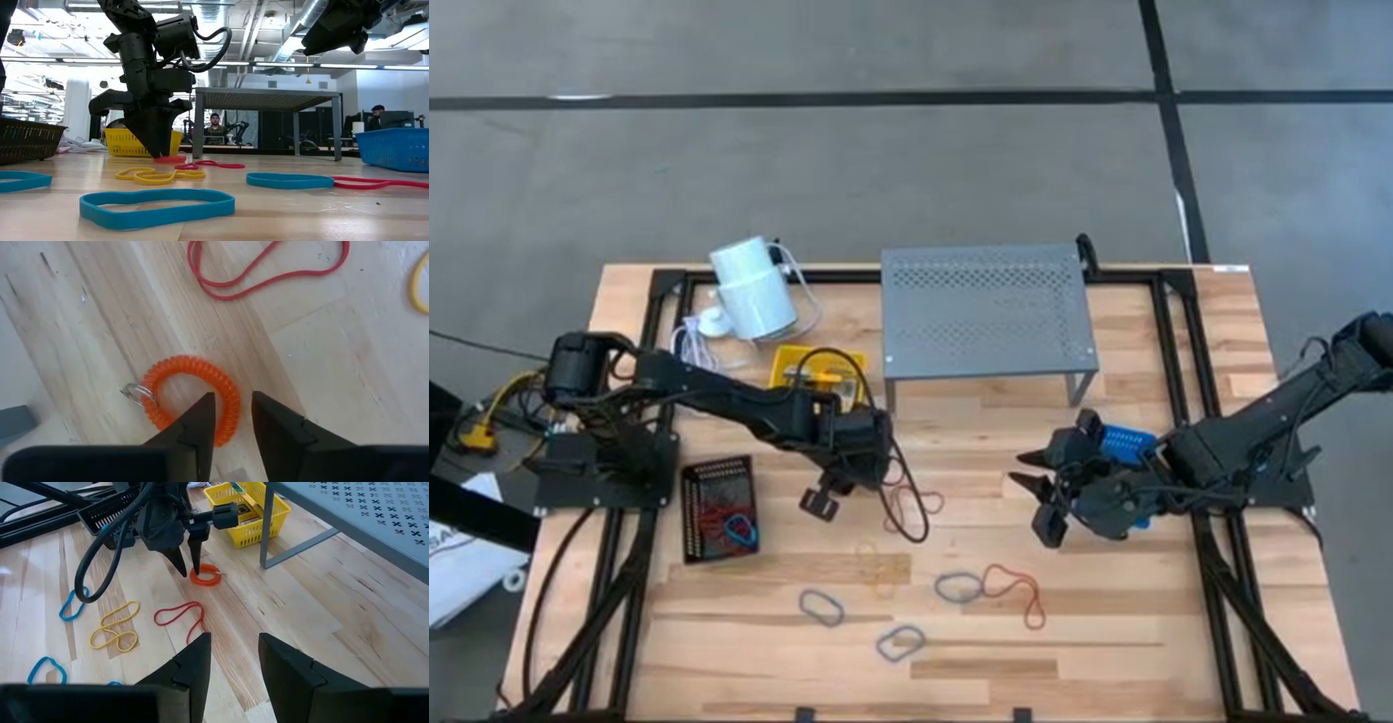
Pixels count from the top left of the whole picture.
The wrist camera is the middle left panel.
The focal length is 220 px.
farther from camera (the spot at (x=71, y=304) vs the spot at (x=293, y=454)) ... The spot at (x=71, y=304)
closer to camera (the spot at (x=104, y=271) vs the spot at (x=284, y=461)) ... The spot at (x=284, y=461)
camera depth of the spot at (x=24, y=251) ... 5.0 in
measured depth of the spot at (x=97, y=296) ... 4.9 in
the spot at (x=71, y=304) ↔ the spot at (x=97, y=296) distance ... 0.7 in
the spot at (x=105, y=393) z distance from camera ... 5.0 in
